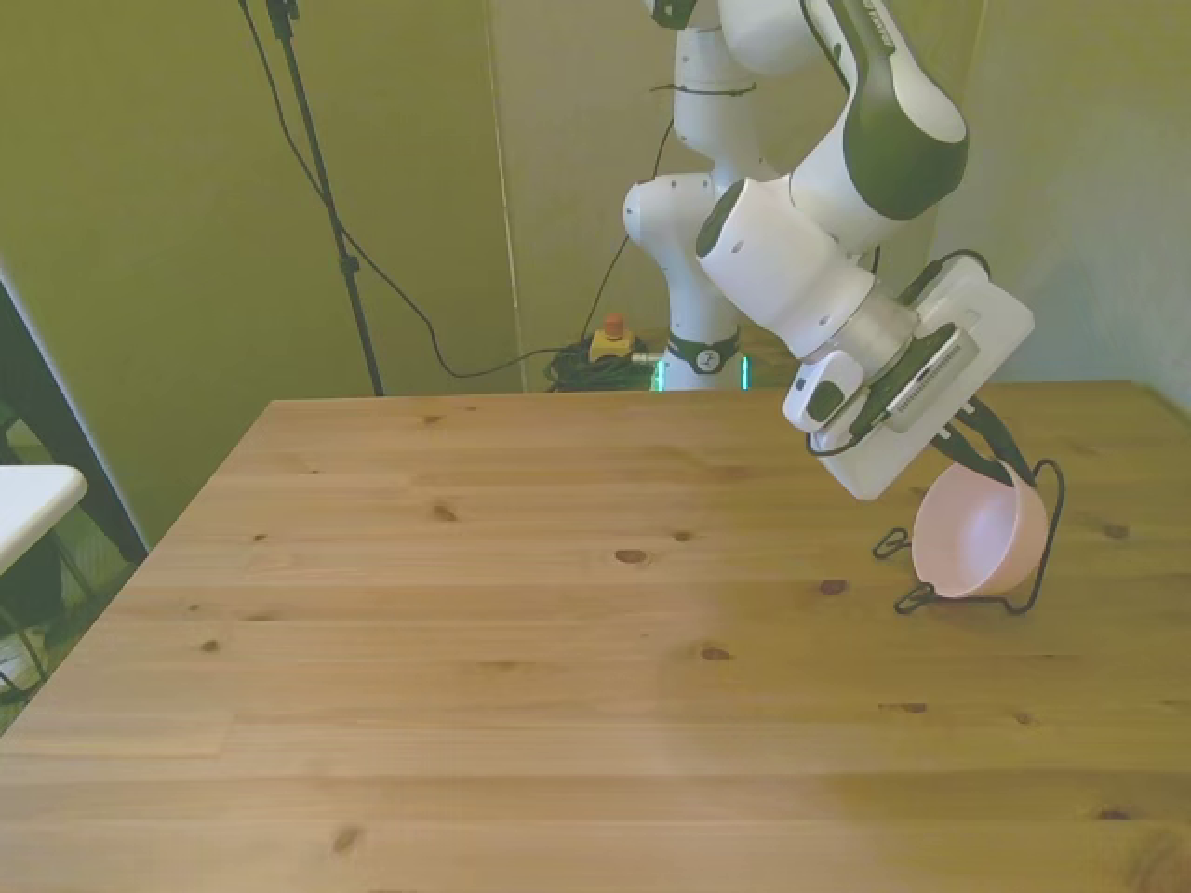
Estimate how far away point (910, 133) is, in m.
0.51
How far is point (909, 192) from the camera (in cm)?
52.9
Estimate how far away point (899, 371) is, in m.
0.57
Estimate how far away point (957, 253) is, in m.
0.58
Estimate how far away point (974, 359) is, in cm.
57.9
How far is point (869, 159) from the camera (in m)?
0.53
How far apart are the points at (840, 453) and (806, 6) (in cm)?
37.1
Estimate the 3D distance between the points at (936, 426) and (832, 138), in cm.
24.0
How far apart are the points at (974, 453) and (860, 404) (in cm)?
10.8
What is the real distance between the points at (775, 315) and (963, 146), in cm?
17.3
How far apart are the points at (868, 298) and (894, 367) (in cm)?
5.9
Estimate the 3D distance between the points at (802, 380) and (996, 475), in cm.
17.4
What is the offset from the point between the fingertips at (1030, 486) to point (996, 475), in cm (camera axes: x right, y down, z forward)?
-3.4, -1.0, -1.1
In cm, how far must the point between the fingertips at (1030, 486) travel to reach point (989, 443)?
5.7
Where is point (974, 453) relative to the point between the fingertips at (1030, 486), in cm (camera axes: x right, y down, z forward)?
-5.3, -2.8, -1.3
